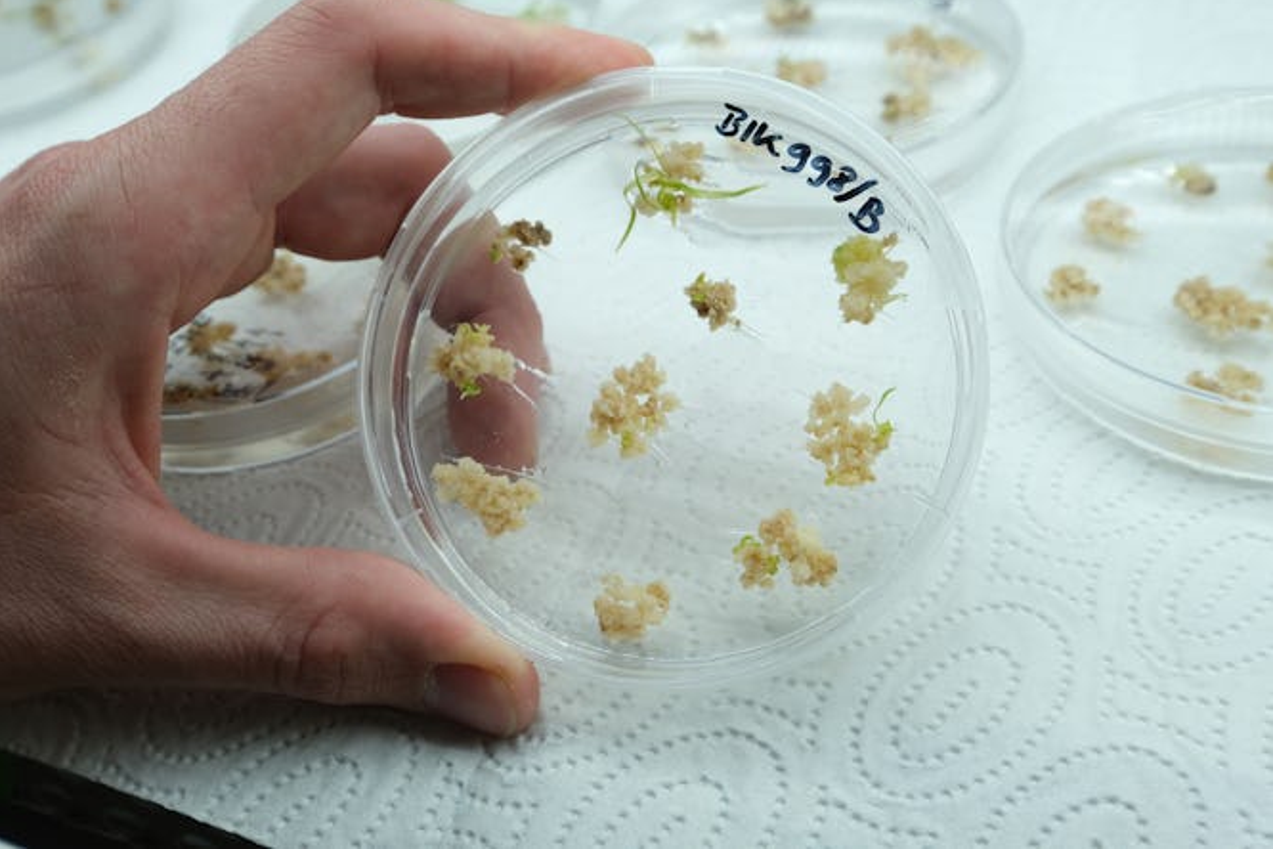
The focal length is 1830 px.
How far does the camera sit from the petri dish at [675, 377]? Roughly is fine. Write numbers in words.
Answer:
twenty-seven centimetres
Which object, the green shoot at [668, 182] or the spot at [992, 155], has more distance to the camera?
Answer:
the spot at [992, 155]
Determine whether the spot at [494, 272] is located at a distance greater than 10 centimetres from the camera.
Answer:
yes
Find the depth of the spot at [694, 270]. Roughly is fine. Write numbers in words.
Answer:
twenty-seven centimetres
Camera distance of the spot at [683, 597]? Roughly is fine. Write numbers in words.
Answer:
twenty-six centimetres
